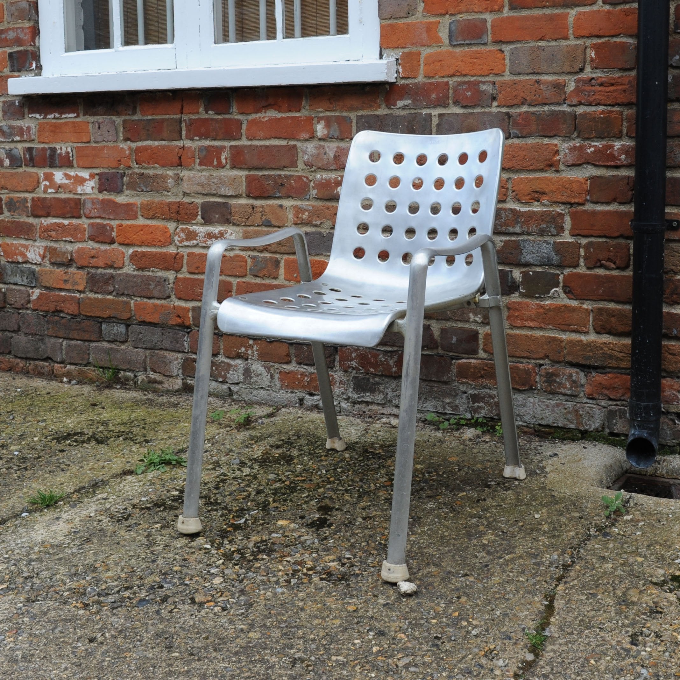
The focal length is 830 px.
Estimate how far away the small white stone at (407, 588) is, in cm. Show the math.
Opposite edges: (397, 587), (417, 587)
Real size ≈ 4.2 cm
Apparent size = 417 - 397 = 20 px
Depth = focal length * real size / apparent size = 830 * 4.2 / 20 = 174.3 cm
